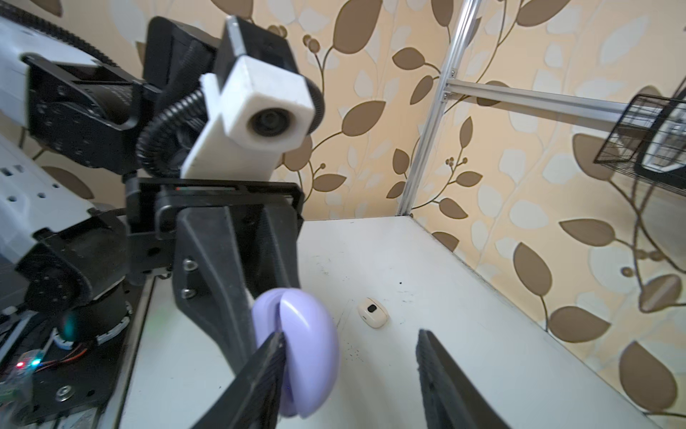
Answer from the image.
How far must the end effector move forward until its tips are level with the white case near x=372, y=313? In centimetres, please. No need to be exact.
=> 24
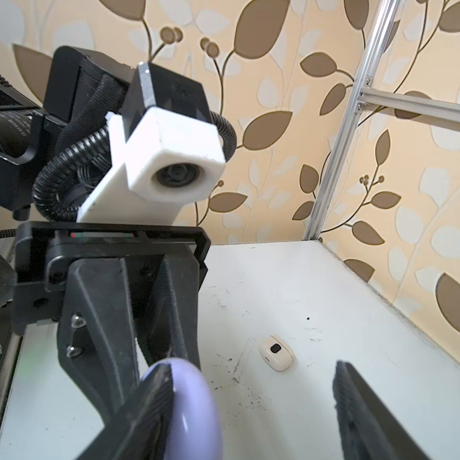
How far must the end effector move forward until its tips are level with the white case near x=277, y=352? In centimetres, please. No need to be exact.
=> 23
